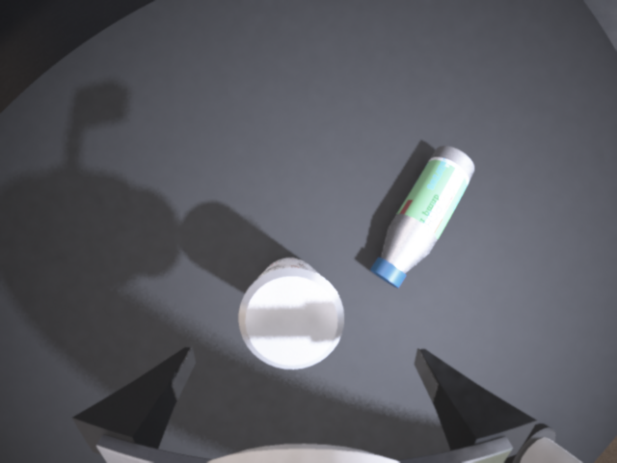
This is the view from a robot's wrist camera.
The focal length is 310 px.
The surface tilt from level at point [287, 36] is 0 deg.
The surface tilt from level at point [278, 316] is 0 deg.
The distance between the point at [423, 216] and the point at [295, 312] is 15.3cm.
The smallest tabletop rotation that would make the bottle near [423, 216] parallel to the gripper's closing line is 56 deg.
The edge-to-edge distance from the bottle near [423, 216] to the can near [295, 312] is 4.5cm.
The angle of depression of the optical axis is 85 deg.
